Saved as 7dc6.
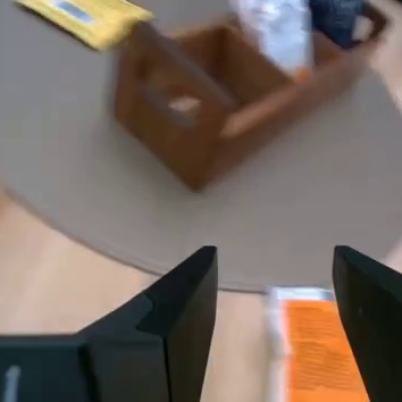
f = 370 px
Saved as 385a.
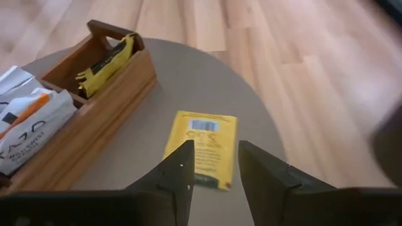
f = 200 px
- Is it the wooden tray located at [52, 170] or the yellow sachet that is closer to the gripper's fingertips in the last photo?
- The yellow sachet
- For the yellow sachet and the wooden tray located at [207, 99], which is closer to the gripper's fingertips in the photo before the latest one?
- The wooden tray
